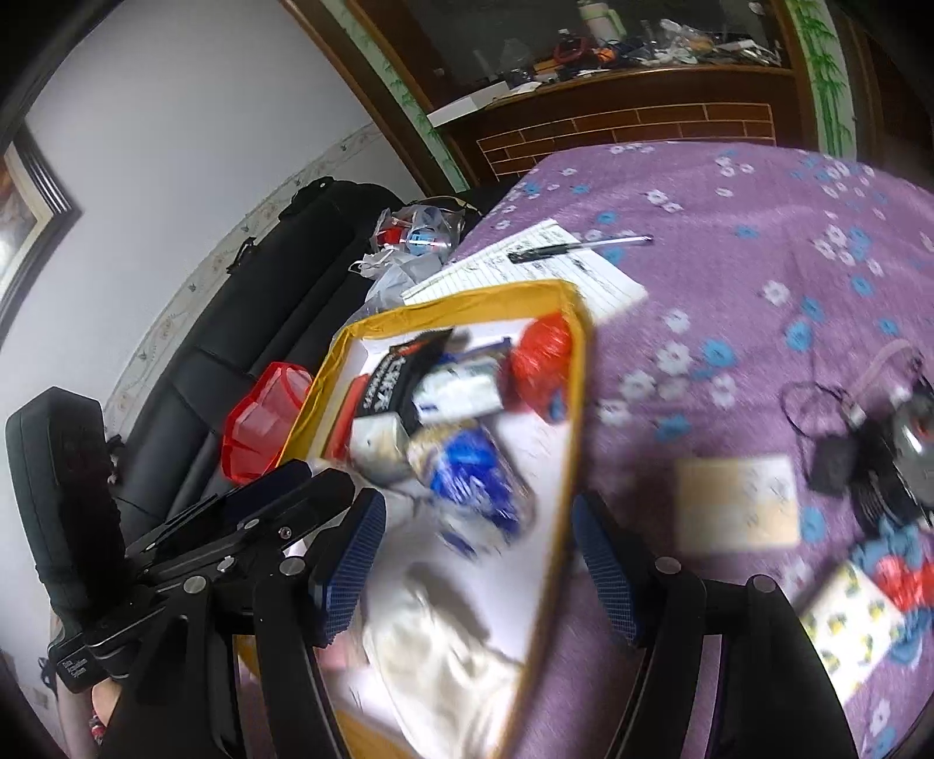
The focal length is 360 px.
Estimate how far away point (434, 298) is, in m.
0.361
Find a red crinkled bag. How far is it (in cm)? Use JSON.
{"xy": [539, 356], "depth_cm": 21.2}
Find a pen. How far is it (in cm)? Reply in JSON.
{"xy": [577, 246], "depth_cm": 31.0}
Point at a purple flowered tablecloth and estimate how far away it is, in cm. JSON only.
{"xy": [729, 246], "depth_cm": 23.6}
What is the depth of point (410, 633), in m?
0.156
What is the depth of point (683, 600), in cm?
6.0
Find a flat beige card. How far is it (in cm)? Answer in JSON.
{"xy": [735, 501], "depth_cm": 13.3}
